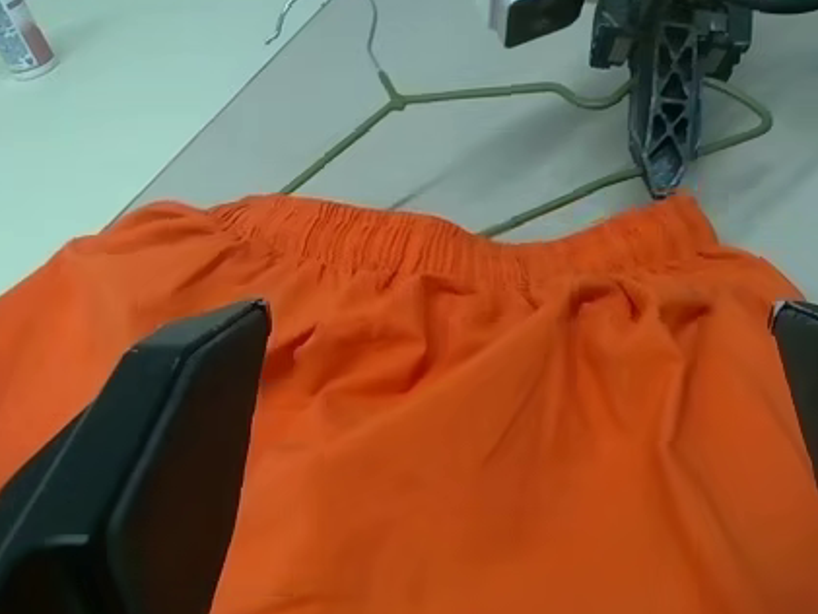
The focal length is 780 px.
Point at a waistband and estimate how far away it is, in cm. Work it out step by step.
Pixel: (657, 236)
Endpoints: (243, 239), (715, 241)
Span in pixels = √((715 - 243)² + (241 - 239)²) = 472 px
True span ≈ 20.9 cm
Distance = focal length · true span / span in pixels = 780 · 20.9 / 472 = 34.5 cm
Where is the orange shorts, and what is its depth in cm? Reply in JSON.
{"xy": [529, 490], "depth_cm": 25.0}
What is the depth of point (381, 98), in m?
0.503
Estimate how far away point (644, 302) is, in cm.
29.1
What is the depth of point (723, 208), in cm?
35.0
